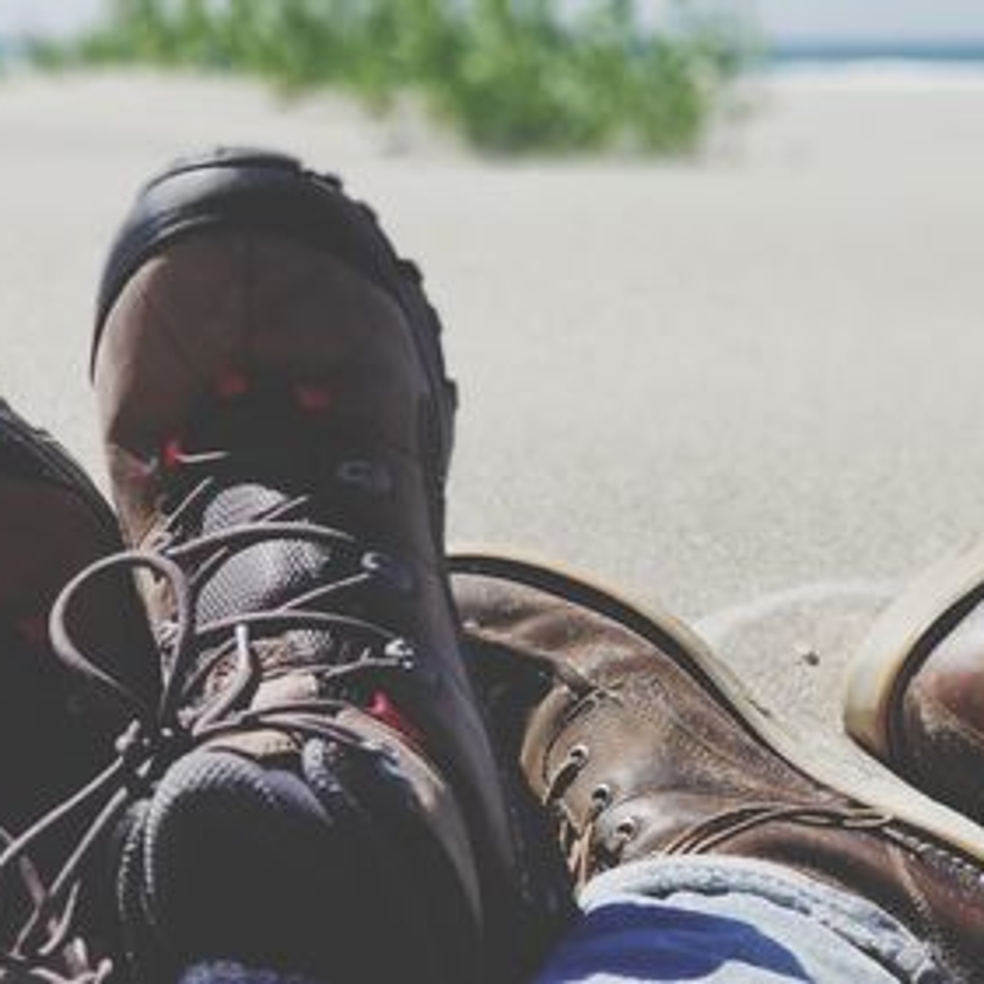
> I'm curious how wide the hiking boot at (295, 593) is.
3.9 in.
